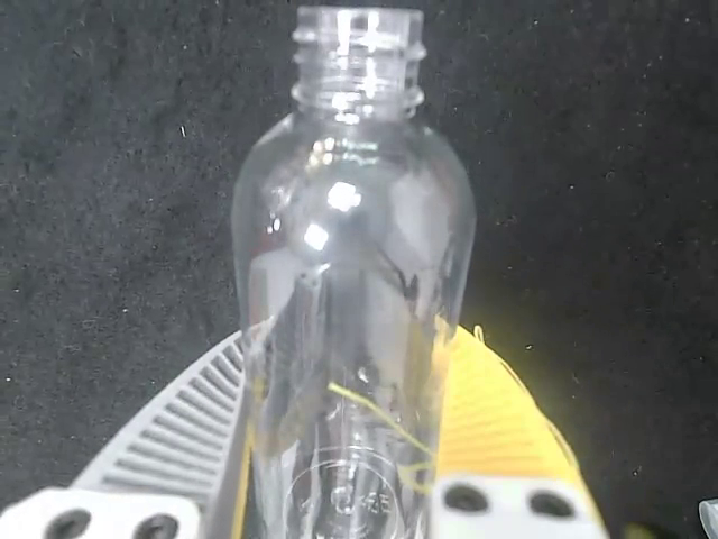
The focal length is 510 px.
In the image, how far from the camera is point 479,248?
0.183m

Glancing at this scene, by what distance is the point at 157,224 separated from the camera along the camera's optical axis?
192mm

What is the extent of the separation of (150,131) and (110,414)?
0.380ft

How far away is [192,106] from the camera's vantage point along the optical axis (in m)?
0.182

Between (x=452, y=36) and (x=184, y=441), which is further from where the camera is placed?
(x=452, y=36)

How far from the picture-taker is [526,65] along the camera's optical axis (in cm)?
17.1

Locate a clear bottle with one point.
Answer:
(353, 282)

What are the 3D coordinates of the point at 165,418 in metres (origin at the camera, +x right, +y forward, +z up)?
(-0.033, 0.093, -0.028)

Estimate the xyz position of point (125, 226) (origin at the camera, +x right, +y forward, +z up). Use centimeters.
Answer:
(-8.3, 19.4, 1.4)

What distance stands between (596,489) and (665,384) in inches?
1.92

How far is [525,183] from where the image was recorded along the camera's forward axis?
17.9 cm

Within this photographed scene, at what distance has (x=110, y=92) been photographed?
0.184 m

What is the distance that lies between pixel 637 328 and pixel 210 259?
160mm

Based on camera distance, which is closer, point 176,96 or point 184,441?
point 184,441

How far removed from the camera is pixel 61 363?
20.8 cm

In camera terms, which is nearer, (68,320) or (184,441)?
(184,441)

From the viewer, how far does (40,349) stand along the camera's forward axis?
20.8cm

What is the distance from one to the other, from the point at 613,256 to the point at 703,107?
57 millimetres
